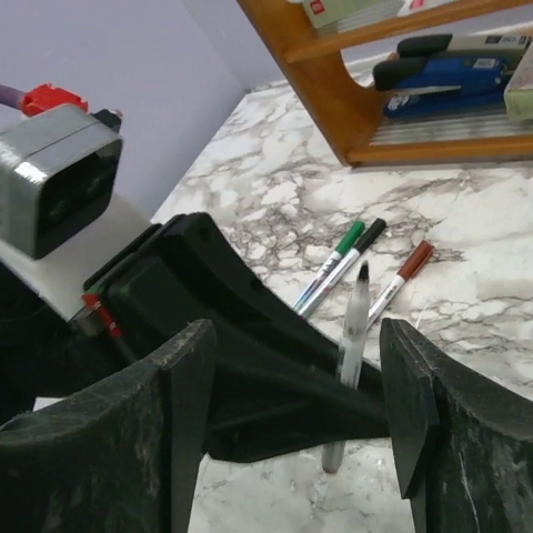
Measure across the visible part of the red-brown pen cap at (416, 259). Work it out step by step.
Physical size ≈ 3.9 cm
Opposite edges: (402, 278), (429, 244)
Apparent size = sqrt((429 - 402)^2 + (278 - 244)^2) = 43 px
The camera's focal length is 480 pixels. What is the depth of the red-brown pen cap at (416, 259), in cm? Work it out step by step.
Distance from the camera = focal length * physical size / apparent size = 480 * 3.9 / 43 = 43.5 cm
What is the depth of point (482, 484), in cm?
6.3
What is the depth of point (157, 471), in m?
0.09
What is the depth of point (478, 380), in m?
0.10
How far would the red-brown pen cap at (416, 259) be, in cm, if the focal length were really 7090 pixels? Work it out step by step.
Distance from the camera = focal length * physical size / apparent size = 7090 * 3.9 / 43 = 643.0 cm
